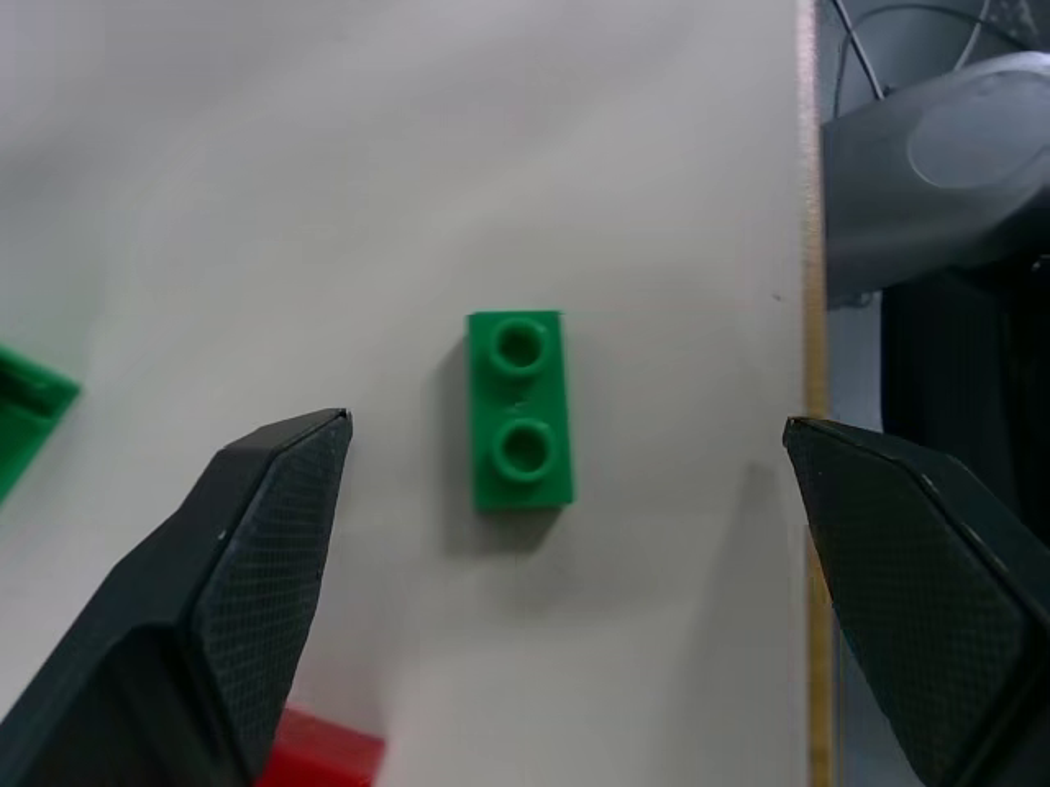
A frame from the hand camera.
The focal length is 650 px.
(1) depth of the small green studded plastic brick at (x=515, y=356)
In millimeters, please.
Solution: ~110 millimeters.
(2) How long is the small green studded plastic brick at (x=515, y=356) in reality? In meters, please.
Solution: ~0.032 meters.
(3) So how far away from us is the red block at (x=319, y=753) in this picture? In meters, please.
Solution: ~0.090 meters.
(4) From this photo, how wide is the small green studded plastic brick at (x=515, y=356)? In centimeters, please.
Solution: ~1.6 centimeters.
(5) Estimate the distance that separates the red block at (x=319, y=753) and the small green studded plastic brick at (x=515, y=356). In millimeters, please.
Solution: ~67 millimeters.
